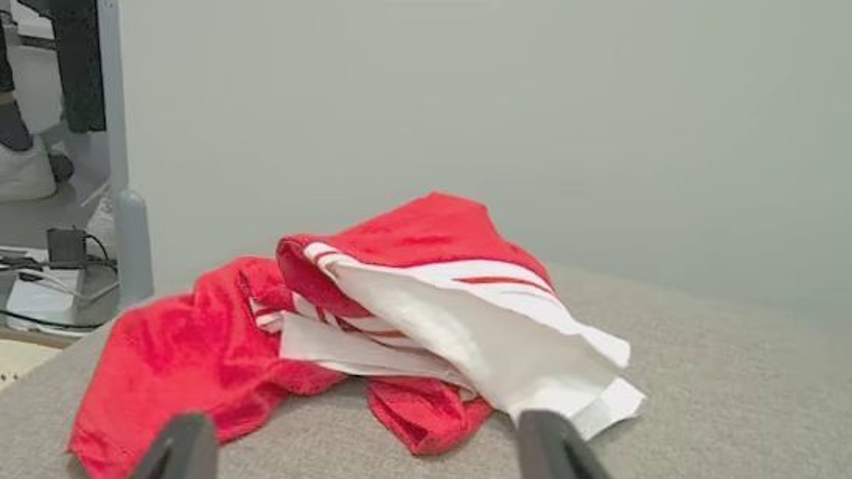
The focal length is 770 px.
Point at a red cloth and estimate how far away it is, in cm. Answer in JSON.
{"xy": [188, 350], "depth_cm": 35.5}
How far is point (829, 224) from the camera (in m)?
0.701
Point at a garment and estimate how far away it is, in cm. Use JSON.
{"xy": [409, 304], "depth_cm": 31.1}
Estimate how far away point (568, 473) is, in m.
0.092
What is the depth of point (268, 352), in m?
0.348
